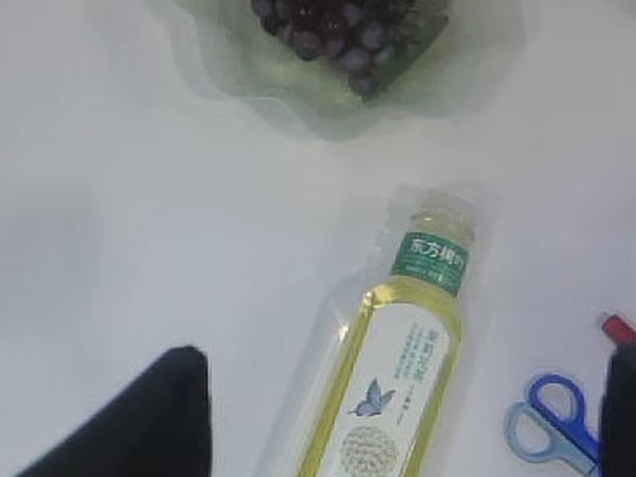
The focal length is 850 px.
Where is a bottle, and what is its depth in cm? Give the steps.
Position in the image: (359, 469)
Endpoints: (340, 358), (442, 394)
Apparent size = sqrt((442 - 340)^2 + (394 - 358)^2) = 108 px
Actual size: about 5.6 cm
Distance = focal length * actual size / apparent size = 850 * 5.6 / 108 = 44.1 cm
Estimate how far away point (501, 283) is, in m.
0.531
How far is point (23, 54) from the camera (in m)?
0.542
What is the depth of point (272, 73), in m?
0.551
